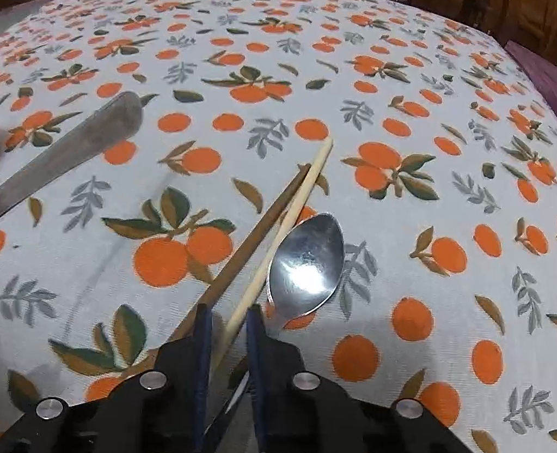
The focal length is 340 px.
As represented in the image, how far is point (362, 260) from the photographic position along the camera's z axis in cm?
15.1

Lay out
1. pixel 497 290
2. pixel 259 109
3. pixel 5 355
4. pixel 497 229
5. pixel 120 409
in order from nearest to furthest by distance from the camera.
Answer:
pixel 120 409 < pixel 5 355 < pixel 497 290 < pixel 497 229 < pixel 259 109

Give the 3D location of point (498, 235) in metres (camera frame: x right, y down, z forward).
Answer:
(0.131, 0.005, 0.168)

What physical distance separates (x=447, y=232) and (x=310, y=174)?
82 mm

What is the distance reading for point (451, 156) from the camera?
0.204m

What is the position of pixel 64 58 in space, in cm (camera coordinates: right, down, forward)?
(-21.7, -18.1, 26.7)

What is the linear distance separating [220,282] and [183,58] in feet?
0.701

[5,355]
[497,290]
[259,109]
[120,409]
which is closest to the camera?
[120,409]

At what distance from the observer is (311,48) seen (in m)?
0.282

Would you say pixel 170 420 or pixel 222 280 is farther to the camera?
pixel 222 280

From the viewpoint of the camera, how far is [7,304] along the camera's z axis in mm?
117

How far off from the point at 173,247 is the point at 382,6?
49.1 cm

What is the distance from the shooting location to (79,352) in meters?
0.112

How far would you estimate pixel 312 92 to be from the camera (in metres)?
0.231

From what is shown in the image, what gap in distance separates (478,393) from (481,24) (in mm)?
812

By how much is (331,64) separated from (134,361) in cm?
26.3

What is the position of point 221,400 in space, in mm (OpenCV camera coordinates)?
(-19, 63, 109)

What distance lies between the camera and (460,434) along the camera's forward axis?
105 mm

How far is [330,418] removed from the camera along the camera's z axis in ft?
0.218

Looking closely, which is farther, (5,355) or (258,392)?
(5,355)

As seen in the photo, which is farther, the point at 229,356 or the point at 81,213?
the point at 81,213

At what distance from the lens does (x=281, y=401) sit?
0.246 ft

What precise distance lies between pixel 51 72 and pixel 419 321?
14.24 inches
